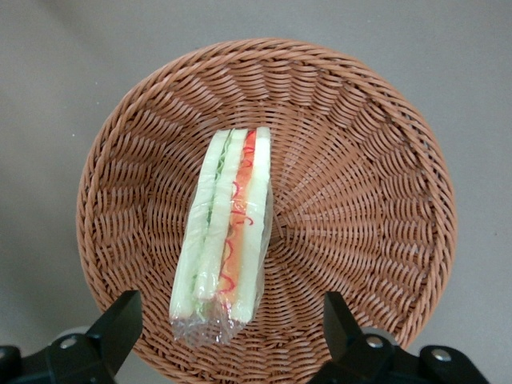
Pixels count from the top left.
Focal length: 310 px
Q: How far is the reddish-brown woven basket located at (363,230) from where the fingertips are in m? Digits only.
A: 0.154
